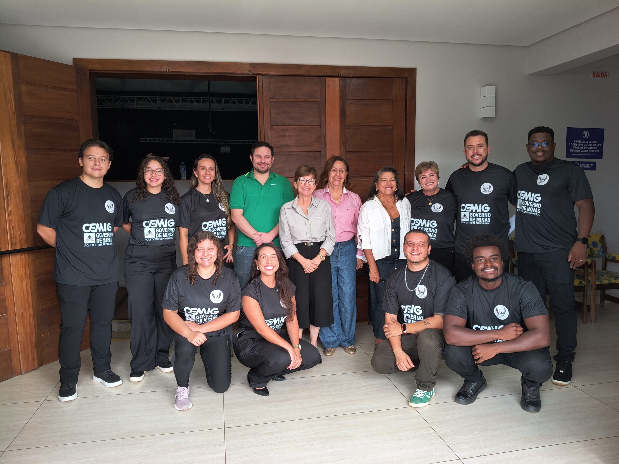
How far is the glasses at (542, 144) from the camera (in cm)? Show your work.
Endpoints: (527, 144), (551, 143)
Physical size ≈ 17.2 cm
Size in pixels = sqrt((551 - 527)^2 + (144 - 143)^2) = 24 px
Focal length ≈ 460 px
Distance from the camera = focal length * physical size / size in pixels = 460 * 17.2 / 24 = 329.7 cm
